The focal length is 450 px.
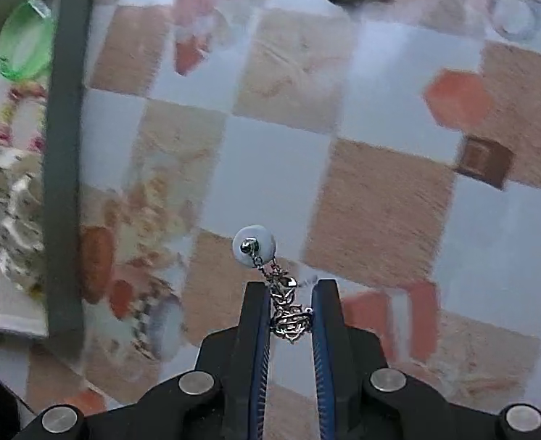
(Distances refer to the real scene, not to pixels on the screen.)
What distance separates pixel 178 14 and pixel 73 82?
0.092m

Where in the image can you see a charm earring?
(273, 281)

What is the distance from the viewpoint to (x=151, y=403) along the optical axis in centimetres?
7.4

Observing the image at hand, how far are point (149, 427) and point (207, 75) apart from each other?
0.725 ft

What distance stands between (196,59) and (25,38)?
19.7cm

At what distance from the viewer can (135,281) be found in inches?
10.48

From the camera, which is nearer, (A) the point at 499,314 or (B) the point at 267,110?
(A) the point at 499,314

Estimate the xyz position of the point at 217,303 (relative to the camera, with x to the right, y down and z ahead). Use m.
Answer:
(-0.029, 0.046, 0.242)

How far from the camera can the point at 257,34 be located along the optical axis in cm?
24.1

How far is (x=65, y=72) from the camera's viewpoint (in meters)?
0.279

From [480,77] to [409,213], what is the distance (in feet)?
0.247

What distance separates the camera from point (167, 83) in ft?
0.871

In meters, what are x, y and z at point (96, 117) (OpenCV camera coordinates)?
(-0.122, -0.070, 0.289)

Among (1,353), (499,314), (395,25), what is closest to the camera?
(499,314)

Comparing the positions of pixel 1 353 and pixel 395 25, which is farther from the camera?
pixel 1 353

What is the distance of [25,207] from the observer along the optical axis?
25.1 cm

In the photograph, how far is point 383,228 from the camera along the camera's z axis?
0.207 metres

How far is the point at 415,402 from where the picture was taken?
72 millimetres
